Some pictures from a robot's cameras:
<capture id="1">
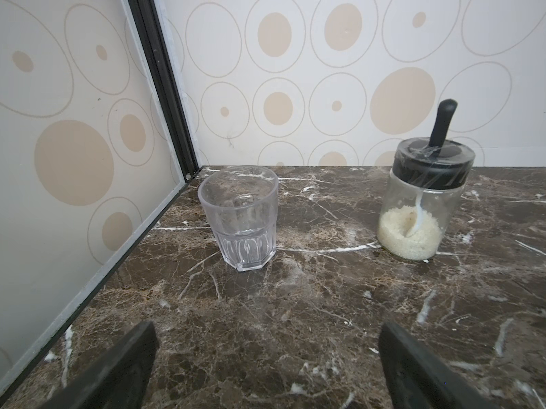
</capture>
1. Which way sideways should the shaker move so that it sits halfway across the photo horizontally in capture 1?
left
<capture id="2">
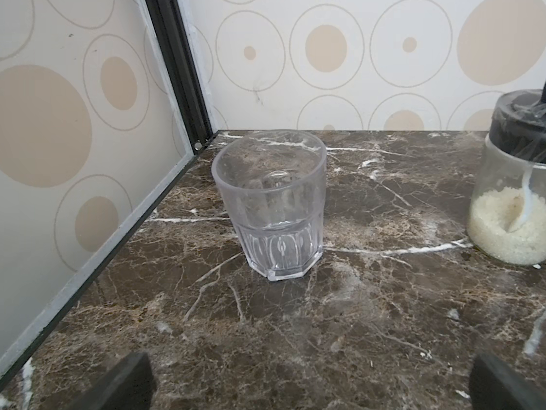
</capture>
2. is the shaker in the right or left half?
right
